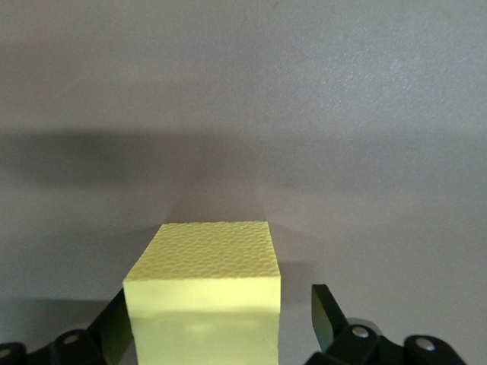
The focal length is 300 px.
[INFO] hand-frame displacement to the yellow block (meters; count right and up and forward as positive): (-0.006, 0.027, -0.051)
